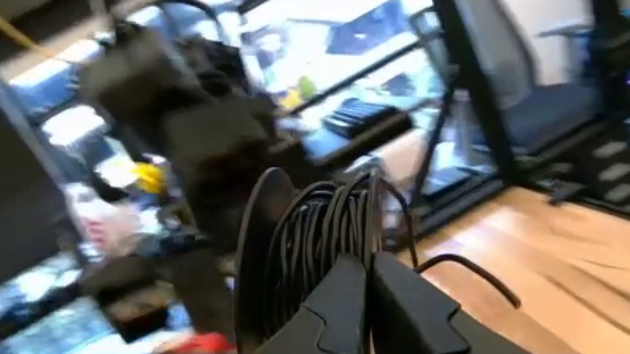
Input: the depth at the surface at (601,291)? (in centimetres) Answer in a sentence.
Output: In this image, the depth of the surface at (601,291) is roughly 44.2 cm.
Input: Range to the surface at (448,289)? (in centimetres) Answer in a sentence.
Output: The z-distance from the camera to the surface at (448,289) is 56.9 cm.
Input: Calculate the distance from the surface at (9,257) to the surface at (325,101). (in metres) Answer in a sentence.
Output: The straight-line distance between the surface at (9,257) and the surface at (325,101) is 2.525 m.
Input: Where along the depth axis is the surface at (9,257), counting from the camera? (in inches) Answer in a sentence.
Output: The camera is separated from the surface at (9,257) by 114.6 in.
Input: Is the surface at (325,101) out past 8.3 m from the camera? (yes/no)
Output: No.
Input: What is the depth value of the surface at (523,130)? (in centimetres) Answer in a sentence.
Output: The camera is separated from the surface at (523,130) by 163.4 cm.
